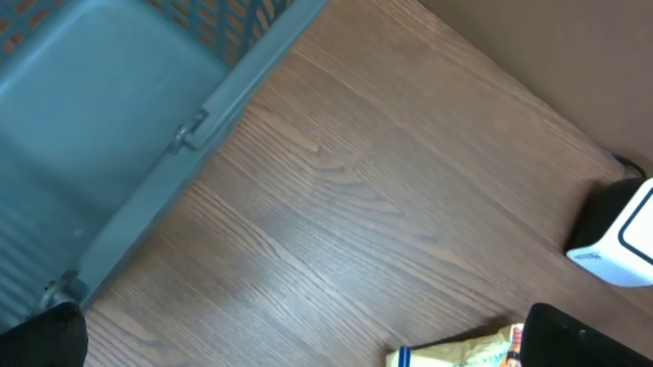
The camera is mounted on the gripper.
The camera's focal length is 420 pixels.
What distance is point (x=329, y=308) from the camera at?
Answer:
Approximately 48.4 cm.
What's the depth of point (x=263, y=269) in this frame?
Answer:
Approximately 47.4 cm.
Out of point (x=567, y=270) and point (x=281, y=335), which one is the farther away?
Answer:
Point (x=567, y=270).
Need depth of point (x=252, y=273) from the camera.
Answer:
Approximately 47.0 cm.
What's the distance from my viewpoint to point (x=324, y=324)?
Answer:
Approximately 47.9 cm.
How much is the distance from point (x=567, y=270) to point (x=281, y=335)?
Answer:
Approximately 38.0 cm.
